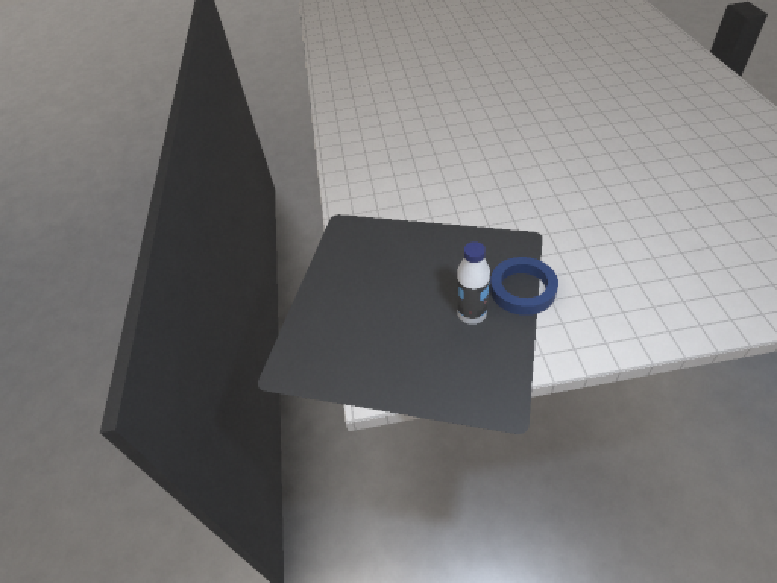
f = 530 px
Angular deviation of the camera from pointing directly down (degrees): 41
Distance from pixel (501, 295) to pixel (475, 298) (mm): 74
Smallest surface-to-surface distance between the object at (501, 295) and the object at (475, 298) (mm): 21
